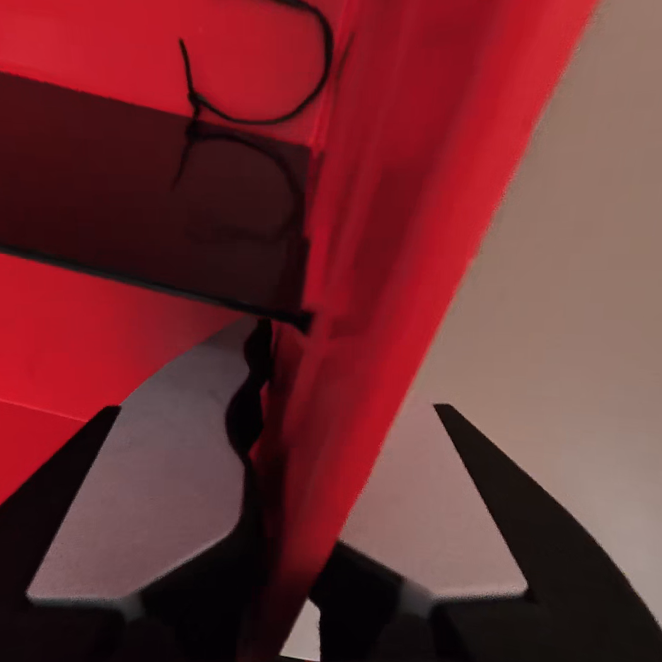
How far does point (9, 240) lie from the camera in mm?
77

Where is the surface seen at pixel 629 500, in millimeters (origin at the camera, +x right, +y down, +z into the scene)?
(114, 67, 208)

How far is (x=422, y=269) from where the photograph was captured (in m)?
0.05

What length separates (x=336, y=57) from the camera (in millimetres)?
122

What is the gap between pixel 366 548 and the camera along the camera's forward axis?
6.9 cm

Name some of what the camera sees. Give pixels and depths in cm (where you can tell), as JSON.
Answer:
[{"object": "black twist tie", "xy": [328, 45]}, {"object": "red bin", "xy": [433, 74], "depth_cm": 4.9}, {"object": "dark divider", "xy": [7, 165], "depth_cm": 9.4}]

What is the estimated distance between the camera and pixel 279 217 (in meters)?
0.10

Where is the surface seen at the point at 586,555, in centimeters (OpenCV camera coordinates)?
(3.4, 3.1, 7.1)

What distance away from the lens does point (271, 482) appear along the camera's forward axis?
9.5 cm

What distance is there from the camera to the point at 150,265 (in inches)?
3.13

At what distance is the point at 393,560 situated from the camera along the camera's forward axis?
6.8 cm
